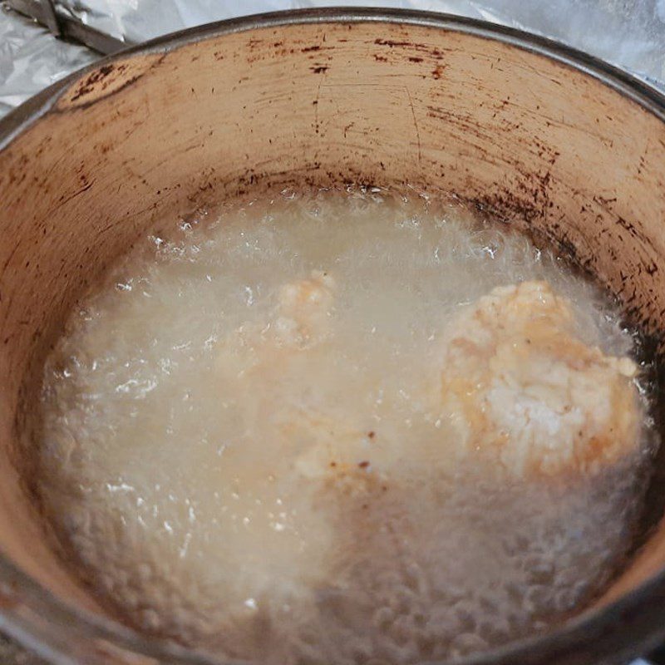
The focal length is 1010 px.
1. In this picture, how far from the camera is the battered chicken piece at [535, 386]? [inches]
13.9 in, roughly.
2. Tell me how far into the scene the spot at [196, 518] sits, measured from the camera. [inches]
13.5 in from the camera.
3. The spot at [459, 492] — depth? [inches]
Around 13.7 in.
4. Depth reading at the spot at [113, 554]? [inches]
13.3 in from the camera.
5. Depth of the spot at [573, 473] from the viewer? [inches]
13.7 in or so.
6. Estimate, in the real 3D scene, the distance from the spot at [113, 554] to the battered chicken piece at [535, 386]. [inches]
Somewhere around 6.1 in.
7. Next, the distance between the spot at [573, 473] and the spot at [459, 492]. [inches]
About 1.6 in.
